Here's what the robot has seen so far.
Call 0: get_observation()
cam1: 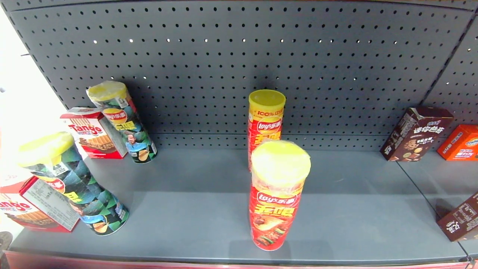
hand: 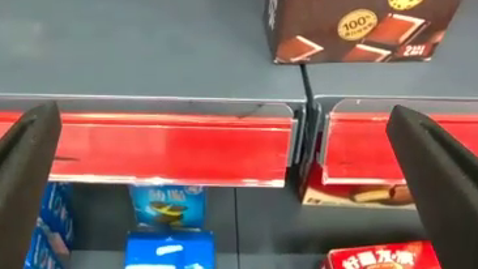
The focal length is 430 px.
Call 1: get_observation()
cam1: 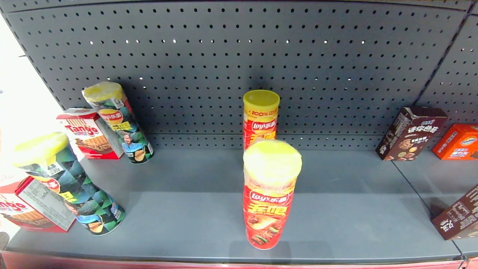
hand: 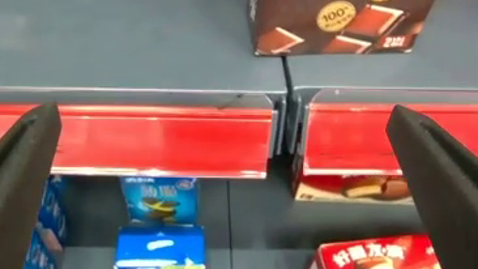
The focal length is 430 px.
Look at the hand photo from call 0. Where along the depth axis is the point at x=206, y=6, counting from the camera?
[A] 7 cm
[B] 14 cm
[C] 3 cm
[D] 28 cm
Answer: D
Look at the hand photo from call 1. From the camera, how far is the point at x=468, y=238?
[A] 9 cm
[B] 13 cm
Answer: A
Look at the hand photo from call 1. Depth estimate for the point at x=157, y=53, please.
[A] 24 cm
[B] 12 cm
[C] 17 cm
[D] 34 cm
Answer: A
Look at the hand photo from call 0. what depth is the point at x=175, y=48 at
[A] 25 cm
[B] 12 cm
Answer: A
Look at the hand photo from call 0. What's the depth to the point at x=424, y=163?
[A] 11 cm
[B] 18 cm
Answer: A
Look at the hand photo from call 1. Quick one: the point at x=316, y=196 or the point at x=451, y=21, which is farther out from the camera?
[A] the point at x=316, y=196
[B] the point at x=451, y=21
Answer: A
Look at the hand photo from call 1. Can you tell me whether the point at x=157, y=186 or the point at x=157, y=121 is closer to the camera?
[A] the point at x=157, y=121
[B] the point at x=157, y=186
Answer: A
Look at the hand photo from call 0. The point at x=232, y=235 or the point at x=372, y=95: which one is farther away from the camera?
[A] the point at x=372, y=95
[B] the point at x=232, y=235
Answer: B
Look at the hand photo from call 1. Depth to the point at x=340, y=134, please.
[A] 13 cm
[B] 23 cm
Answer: B
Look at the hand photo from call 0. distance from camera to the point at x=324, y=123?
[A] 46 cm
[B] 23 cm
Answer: B
